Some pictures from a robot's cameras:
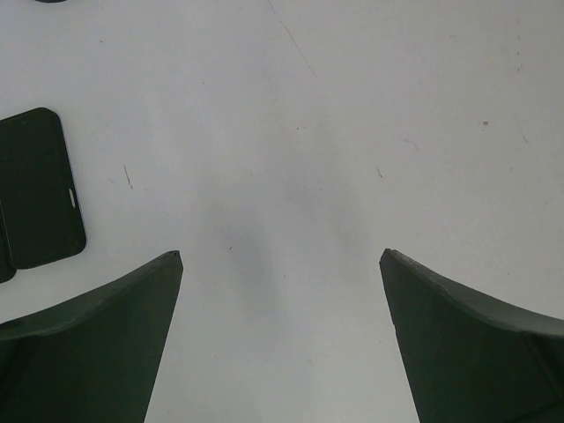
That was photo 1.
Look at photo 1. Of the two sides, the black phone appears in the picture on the left.
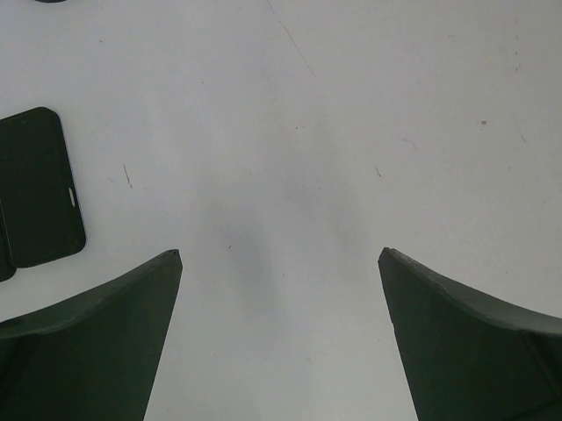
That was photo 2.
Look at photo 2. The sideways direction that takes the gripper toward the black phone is left.
